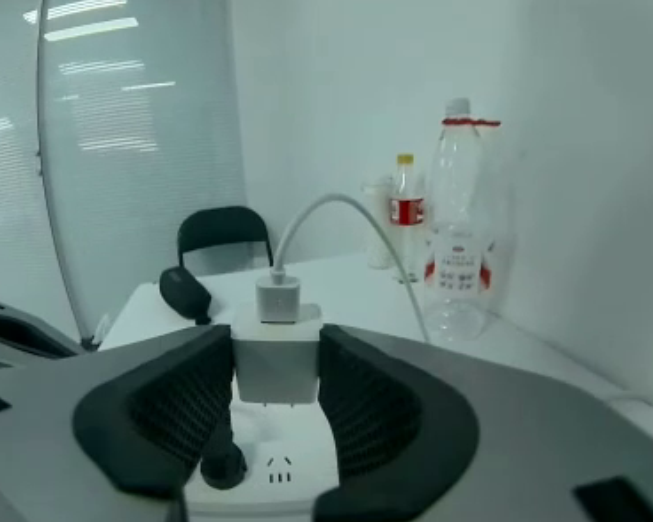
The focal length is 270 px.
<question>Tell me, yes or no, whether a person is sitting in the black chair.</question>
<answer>No, the chair is empty.</answer>
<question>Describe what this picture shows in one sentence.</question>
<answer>A gripper with two dark ridged fingers holds a white block-shaped adapter with a white cable above a power strip, with plastic bottles on a white table behind it.</answer>
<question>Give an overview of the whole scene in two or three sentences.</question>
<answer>A white table stands against a pale wall, with clear plastic bottles on its right side and a black chair by its far edge. In the foreground, a gripper's dark fingers close around a white adapter with a white cable, above a white power strip that has a black plug in it. Frosted or blind-covered glass panels reflect ceiling lights on the left.</answer>
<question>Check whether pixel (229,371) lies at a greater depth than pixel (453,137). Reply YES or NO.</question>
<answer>NO</answer>
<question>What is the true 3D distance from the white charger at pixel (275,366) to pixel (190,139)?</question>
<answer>1.362m</answer>
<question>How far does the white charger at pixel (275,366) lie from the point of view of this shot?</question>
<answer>0.108m</answer>
